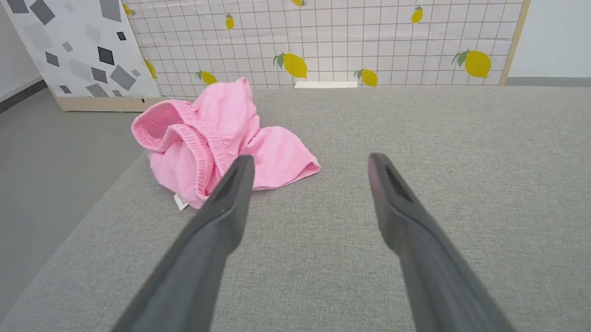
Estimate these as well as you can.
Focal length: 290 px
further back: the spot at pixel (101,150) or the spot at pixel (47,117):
the spot at pixel (47,117)
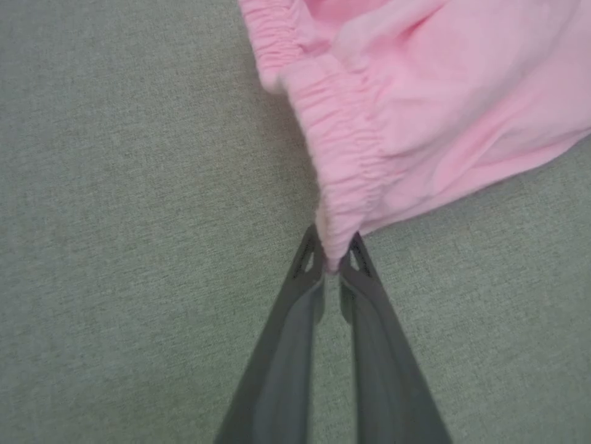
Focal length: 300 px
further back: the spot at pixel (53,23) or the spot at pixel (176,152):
the spot at pixel (53,23)
